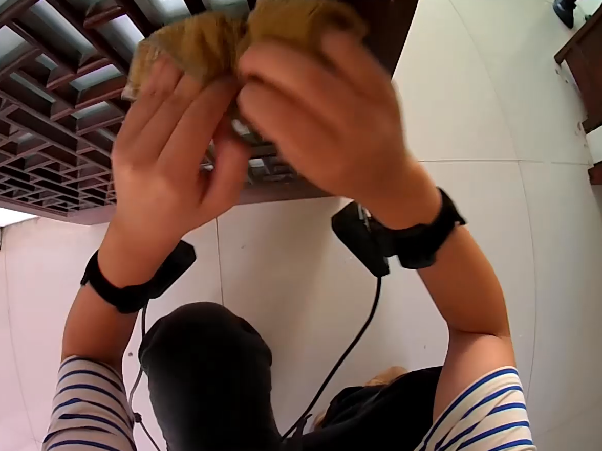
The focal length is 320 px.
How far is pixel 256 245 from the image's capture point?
0.693 m

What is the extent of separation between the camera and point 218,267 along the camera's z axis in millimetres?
690

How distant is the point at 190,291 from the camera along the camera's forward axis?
68.3 cm

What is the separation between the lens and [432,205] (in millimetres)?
217

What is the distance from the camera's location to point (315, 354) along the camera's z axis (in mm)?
677

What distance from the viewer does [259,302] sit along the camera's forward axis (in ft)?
2.266

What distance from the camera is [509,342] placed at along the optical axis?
257 mm

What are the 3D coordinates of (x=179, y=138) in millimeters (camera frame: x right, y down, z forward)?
(-61, -46, 149)

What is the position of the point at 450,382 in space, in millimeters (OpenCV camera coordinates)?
(152, 146, 255)

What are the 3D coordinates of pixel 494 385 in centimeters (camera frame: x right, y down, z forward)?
(17.8, 13.2, 21.2)

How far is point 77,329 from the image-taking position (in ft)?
0.777

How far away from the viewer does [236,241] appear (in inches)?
27.29
